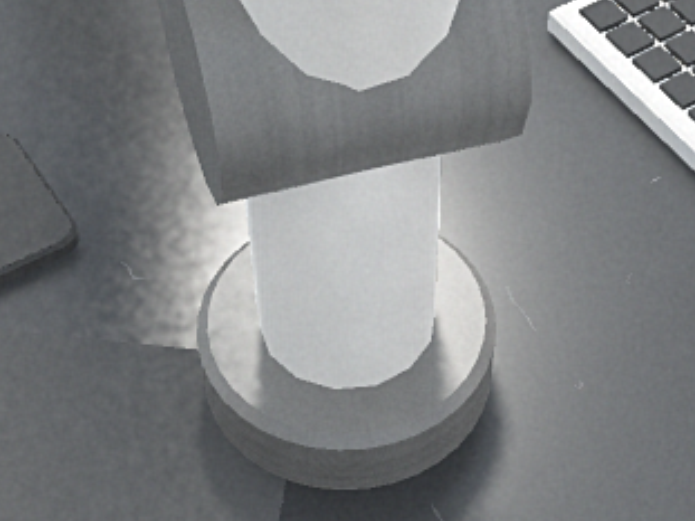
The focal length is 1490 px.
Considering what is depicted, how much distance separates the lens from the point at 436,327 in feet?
1.771

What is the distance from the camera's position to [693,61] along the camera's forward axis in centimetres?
65.1

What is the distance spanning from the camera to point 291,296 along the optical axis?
49.1cm

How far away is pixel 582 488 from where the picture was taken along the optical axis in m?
0.536

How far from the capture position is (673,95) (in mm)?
637

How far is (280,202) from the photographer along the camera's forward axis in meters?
0.455

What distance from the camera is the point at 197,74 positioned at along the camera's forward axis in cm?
40.2
